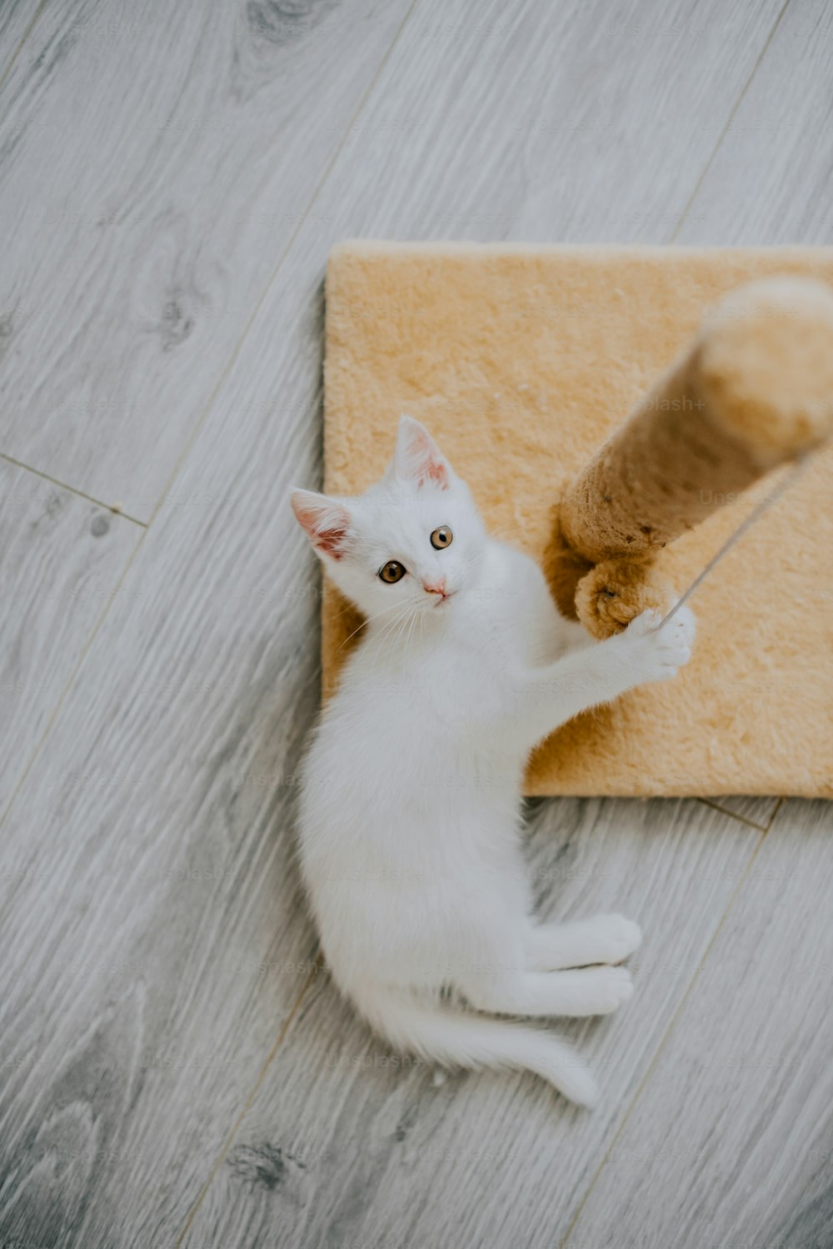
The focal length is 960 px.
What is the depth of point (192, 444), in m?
0.60
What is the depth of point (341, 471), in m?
0.58
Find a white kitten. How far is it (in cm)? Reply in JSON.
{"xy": [451, 777], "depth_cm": 50.1}
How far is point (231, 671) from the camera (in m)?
0.59
